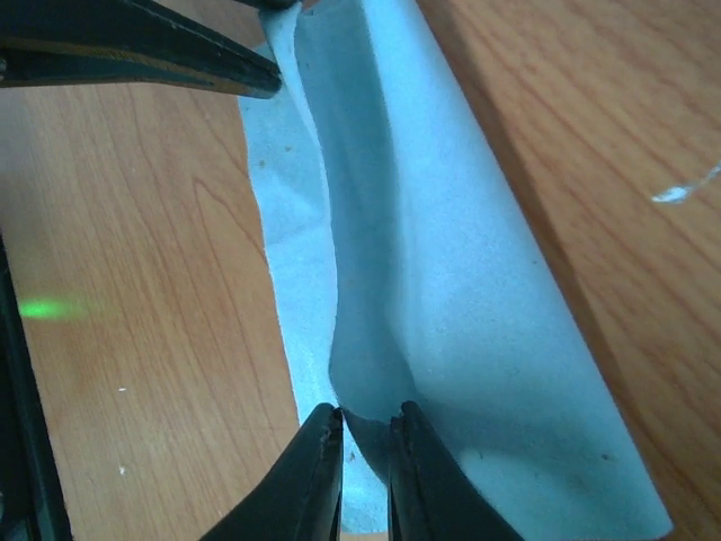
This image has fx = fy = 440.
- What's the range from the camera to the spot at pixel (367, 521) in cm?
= 10.0
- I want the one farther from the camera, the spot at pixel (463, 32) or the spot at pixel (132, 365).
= spot at pixel (132, 365)
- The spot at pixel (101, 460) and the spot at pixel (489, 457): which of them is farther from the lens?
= spot at pixel (101, 460)
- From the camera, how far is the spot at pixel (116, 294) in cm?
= 16.0
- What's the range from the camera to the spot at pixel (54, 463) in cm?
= 17.3
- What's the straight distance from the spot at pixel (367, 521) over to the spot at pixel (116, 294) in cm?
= 11.9
